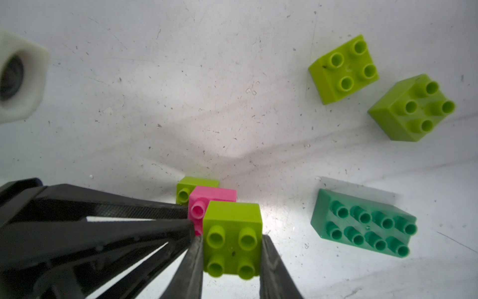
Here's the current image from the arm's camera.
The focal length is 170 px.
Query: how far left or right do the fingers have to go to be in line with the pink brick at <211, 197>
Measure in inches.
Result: 0.6 inches left
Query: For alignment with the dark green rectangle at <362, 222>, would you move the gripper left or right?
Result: Right
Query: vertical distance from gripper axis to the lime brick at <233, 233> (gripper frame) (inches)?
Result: 0.5 inches up
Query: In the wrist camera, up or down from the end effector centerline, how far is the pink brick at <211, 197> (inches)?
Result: 0.4 inches up
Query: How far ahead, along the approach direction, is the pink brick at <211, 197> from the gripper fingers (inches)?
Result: Approximately 1.0 inches
